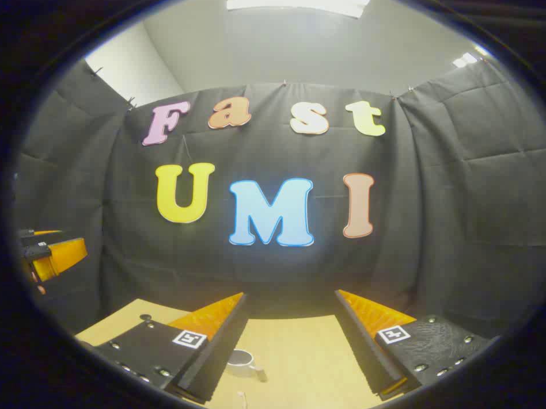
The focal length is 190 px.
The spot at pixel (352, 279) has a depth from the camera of 70 cm.
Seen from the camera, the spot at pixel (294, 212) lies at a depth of 73 cm.
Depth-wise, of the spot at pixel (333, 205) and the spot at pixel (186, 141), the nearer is the spot at pixel (333, 205).
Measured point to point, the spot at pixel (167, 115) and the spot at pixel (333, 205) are 112 cm apart.
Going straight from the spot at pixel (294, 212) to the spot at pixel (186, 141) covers 69 cm.
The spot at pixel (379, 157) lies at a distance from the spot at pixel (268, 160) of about 56 cm.
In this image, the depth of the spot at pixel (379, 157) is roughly 84 cm.
